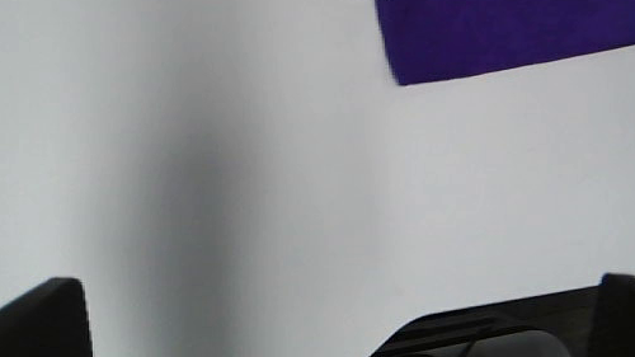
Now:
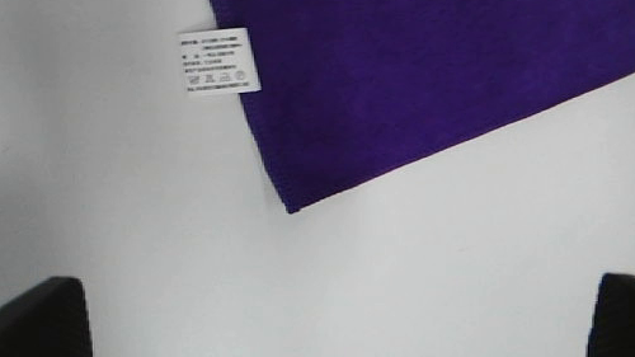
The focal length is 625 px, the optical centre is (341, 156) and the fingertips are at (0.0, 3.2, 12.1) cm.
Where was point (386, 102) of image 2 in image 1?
[480, 22]
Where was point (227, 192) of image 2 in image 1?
[358, 65]
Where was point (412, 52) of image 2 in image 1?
out of view
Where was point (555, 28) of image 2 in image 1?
out of view
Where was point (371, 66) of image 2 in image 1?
out of view
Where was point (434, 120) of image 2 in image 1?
[516, 42]
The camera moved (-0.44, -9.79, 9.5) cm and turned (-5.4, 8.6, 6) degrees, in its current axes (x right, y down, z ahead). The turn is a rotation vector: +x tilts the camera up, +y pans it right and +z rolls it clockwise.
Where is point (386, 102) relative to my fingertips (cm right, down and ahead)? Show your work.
Same point in image 1: (480, 22)
Lens distortion: small
Without the rotation = (480, 22) rotated by (5.4, -8.6, -6) degrees = (369, -47)
Disparity in y = -47 - 102 = -149 px
Pixels from centre = -47 - 156 = -203 px
Depth = (focal length * move down - pixels from centre * move ahead) / disparity = (625 * (-9.79) - (-203) * 9.5) / (-149) = (-6118.75 - (-1928.5)) / (-149) = -4190.25 / (-149) = 28.1 cm
Right of the camera = (x - centre x) * depth / focal length = (386 - 341) * 28.1 / 625 = 2.0 cm
Down from the camera = (y - centre y) * depth / focal length = (102 - 156) * 28.1 / 625 = -2.4 cm
Offset = (right, down, depth) - fingertips = (2.0, -2.4, 28.1) - (0.0, 3.2, 12.1) = (2.0, -5.6, 16.0) cm
Between the fingers? no
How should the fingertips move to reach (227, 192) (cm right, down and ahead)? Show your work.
Same point in image 1: (358, 65)
Lens distortion: small
Without the rotation = (358, 65) rotated by (5.4, -8.6, -6) degrees = (250, 6)
Disparity in y = 6 - 192 = -186 px
Pixels from centre = 6 - 156 = -150 px
Depth = (focal length * move down - pixels from centre * move ahead) / disparity = (625 * (-9.79) - (-150) * 9.5) / (-186) = (-6118.75 - (-1425)) / (-186) = -4693.75 / (-186) = 25.2 cm
Right of the camera = (x - centre x) * depth / focal length = (227 - 341) * 25.2 / 625 = -4.6 cm
Down from the camera = (y - centre y) * depth / focal length = (192 - 156) * 25.2 / 625 = 1.5 cm
Offset = (right, down, depth) - fingertips = (-4.6, 1.5, 25.2) - (0.0, 3.2, 12.1) = (-4.6, -1.7, 13.1) cm
Between the fingers? no
